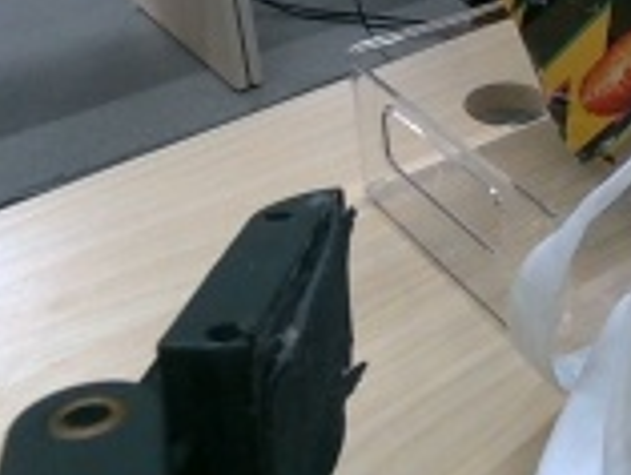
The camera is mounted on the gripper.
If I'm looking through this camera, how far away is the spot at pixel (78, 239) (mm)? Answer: 434 mm.
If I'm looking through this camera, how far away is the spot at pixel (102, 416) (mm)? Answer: 71 mm.
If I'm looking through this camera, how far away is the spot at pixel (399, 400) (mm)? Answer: 333 mm.
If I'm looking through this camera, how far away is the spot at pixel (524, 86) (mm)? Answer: 502 mm.
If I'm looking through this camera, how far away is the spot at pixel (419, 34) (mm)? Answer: 405 mm.
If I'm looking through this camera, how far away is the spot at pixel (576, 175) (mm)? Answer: 427 mm.
